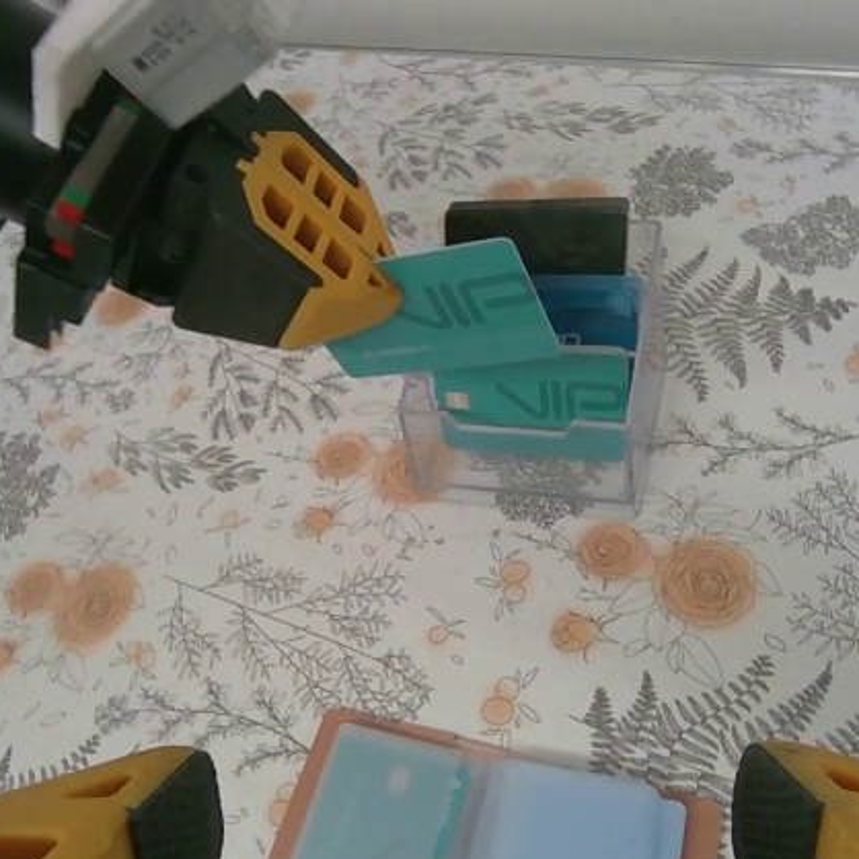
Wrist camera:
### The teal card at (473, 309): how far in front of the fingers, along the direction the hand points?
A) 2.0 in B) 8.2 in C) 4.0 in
B

